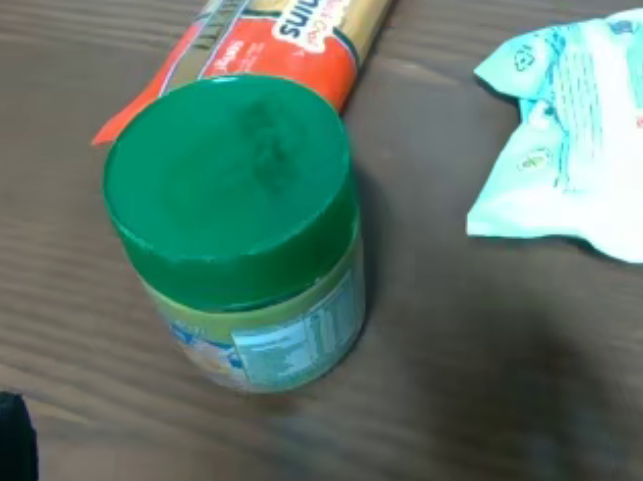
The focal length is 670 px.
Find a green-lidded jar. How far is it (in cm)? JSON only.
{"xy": [229, 170], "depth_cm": 17.1}
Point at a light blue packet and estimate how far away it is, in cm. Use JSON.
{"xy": [586, 184], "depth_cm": 22.2}
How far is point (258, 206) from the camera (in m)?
0.16
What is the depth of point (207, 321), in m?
0.17
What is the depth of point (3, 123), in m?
0.31
